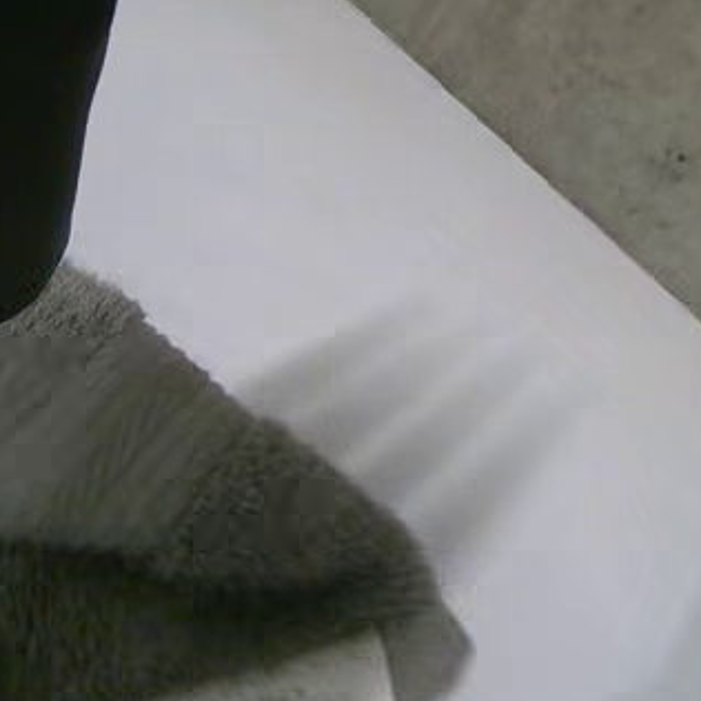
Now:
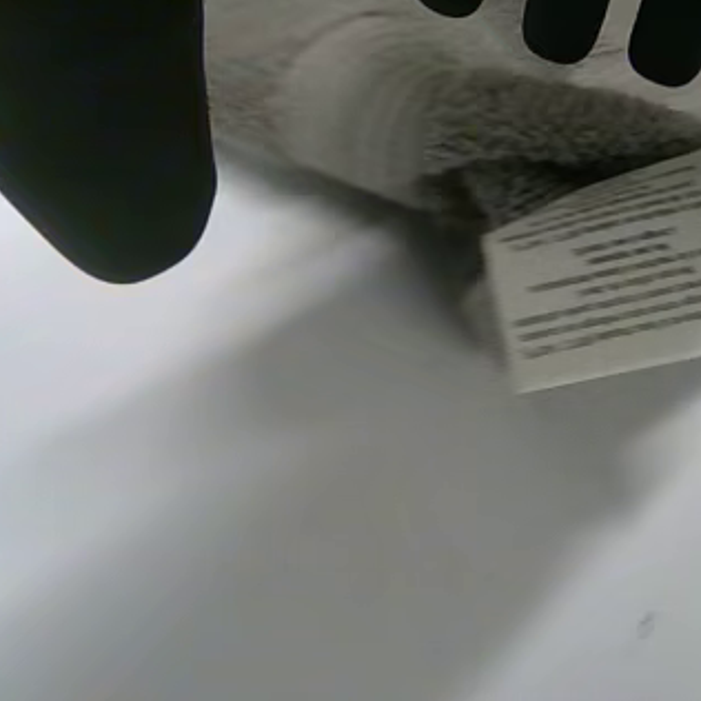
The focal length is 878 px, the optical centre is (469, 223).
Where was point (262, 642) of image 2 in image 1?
out of view
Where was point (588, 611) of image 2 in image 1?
out of view
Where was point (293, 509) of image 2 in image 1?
out of view
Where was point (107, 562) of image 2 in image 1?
out of view
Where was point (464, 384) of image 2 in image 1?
out of view
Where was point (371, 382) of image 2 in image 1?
out of view
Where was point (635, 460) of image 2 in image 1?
out of view
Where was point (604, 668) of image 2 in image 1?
out of view
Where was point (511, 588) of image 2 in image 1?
out of view
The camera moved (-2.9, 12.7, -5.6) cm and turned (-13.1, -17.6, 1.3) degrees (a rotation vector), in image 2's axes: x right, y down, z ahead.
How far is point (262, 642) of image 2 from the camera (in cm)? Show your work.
Same point in image 1: out of view, so can't triangulate
Depth by eye ≈ 15.3 cm
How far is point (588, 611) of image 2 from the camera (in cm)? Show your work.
Same point in image 1: out of view, so can't triangulate
Depth by eye ≈ 17.8 cm
